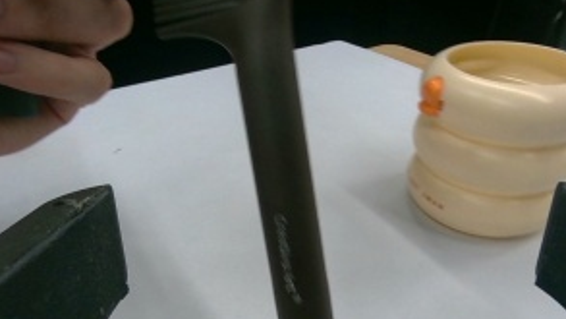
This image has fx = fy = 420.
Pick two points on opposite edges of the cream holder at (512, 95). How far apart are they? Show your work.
True size ≈ 12.8 cm
Edge pixels: (493, 237), (521, 44)
Size in pixels = sqrt((521 - 493)^2 + (237 - 44)^2) = 195 px
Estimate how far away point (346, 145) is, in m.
0.373
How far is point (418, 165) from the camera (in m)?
0.282
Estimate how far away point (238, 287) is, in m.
0.244
